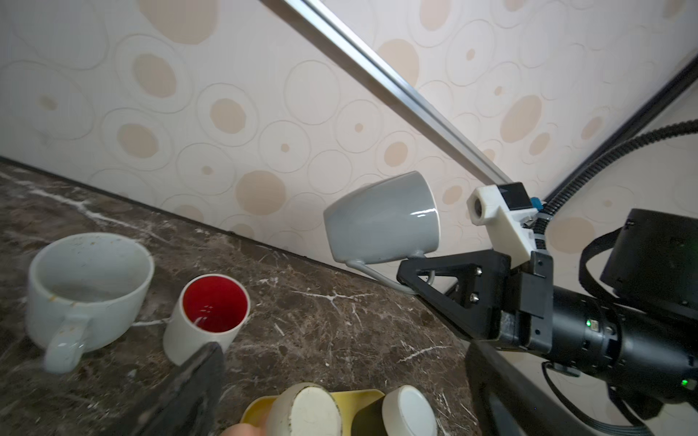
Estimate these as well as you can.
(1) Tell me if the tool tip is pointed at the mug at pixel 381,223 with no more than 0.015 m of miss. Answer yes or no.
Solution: no
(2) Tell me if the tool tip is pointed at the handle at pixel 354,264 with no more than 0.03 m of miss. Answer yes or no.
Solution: no
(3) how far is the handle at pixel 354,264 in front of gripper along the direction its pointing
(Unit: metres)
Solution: 0.131 m
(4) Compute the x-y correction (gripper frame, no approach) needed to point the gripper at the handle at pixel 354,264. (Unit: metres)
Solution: 0.011 m right, 0.055 m down
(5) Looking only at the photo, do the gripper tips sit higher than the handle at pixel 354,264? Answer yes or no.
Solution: no
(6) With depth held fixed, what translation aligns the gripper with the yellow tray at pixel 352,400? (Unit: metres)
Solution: 0.014 m right, 0.348 m down
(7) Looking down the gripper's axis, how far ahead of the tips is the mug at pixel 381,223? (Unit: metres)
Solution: 0.132 m
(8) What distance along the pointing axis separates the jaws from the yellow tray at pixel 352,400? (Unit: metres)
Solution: 0.175 m
